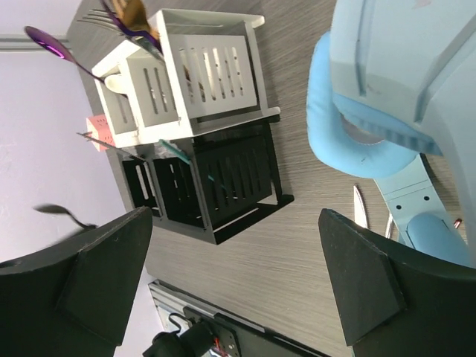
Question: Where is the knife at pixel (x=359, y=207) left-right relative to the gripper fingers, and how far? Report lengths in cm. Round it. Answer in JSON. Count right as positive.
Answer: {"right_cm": 13}

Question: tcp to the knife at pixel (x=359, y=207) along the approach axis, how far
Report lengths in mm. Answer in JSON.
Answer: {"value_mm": 91}

